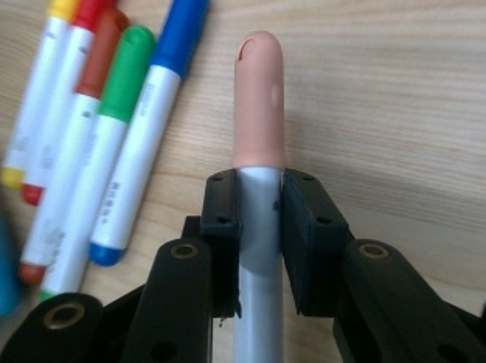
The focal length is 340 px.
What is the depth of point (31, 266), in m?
0.15
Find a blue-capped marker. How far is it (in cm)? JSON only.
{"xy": [177, 42], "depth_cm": 14.7}
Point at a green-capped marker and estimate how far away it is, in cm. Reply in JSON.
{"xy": [129, 65], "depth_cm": 15.4}
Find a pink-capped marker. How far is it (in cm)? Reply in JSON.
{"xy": [260, 162], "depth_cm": 9.7}
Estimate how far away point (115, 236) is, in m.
0.14
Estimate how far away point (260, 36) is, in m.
0.11
